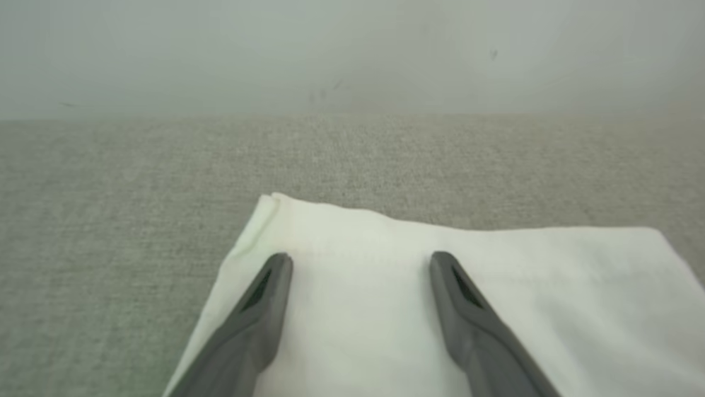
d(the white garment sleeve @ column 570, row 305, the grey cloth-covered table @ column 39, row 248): 16 centimeters
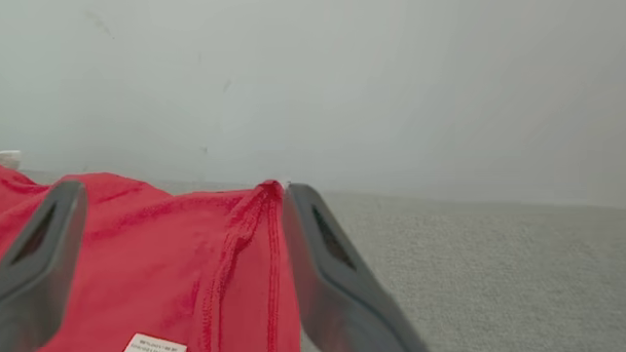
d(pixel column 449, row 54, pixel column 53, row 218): 57 centimeters
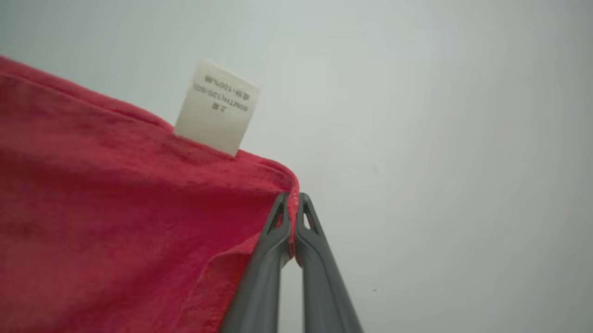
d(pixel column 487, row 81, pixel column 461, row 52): 11 centimeters
